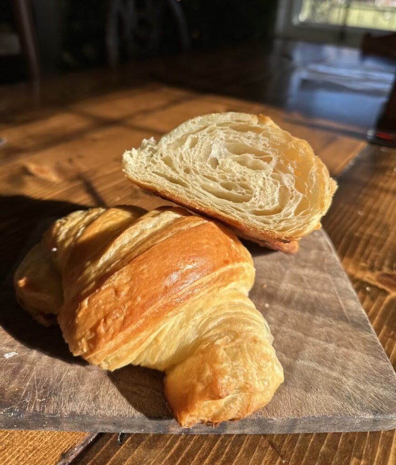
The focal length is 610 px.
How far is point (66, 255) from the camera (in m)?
0.31
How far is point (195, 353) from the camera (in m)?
0.27
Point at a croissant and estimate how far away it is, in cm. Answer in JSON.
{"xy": [157, 305], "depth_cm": 26.6}
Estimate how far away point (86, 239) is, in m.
0.31
